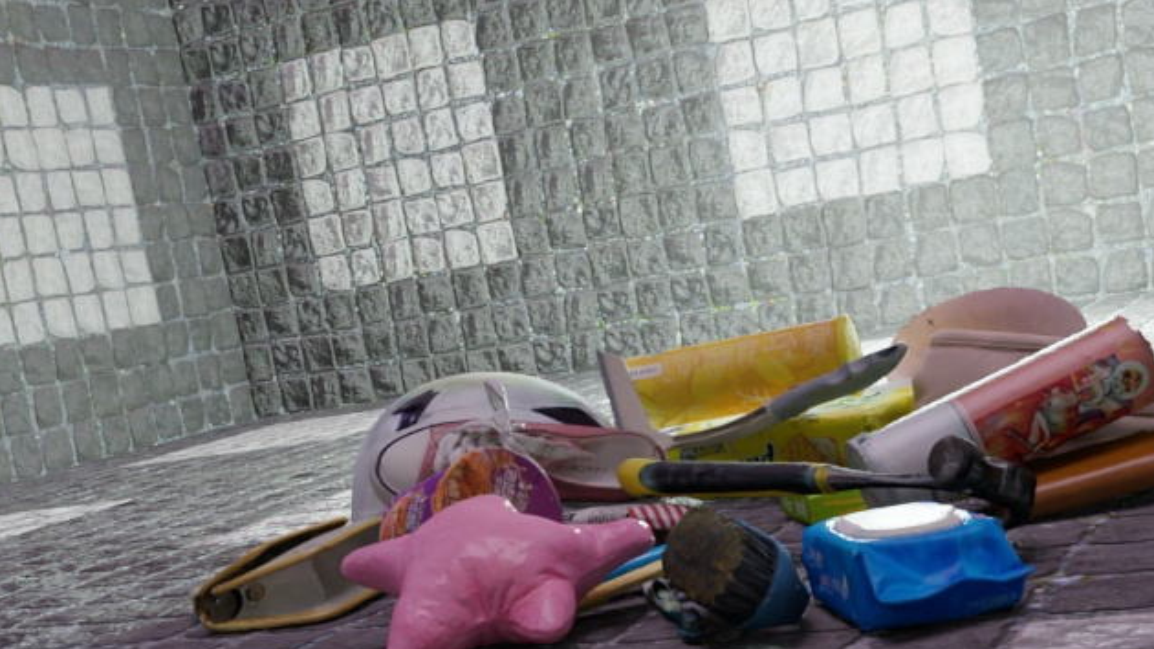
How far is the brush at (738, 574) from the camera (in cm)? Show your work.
Edge pixels: (647, 594), (810, 595)
Physical size across the view ≈ 9.3 cm
Apparent size = √((810 - 647)² + (595 - 594)²) = 163 px
Focal length ≈ 1680 px
Distance = focal length × physical size / apparent size = 1680 × 9.3 / 163 = 95.9 cm
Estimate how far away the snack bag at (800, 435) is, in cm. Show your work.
Edge pixels: (689, 457), (905, 380)
Physical size across the view ≈ 20.0 cm
Apparent size = √((905 - 689)² + (457 - 380)²) = 229 px
Distance = focal length × physical size / apparent size = 1680 × 20.0 / 229 = 146.7 cm
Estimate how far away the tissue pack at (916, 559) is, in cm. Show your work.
Edge pixels: (808, 584), (1016, 552)
Physical size across the view ≈ 11.9 cm
Apparent size = √((1016 - 808)² + (584 - 552)²) = 210 px
Distance = focal length × physical size / apparent size = 1680 × 11.9 / 210 = 95.2 cm
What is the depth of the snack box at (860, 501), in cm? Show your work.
Edge pixels: (781, 511), (954, 497)
Physical size across the view ≈ 13.3 cm
Apparent size = √((954 - 781)² + (511 - 497)²) = 174 px
Distance = focal length × physical size / apparent size = 1680 × 13.3 / 174 = 128.4 cm
